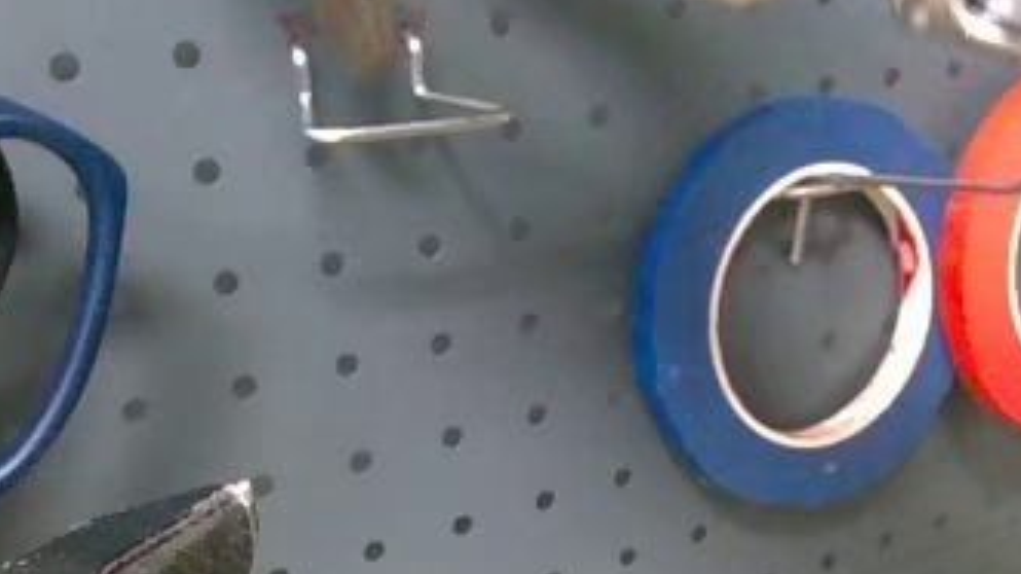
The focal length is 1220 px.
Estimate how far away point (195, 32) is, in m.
0.247
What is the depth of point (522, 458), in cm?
31.7
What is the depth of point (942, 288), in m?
0.348
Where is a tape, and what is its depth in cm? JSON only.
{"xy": [781, 149], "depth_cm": 31.3}
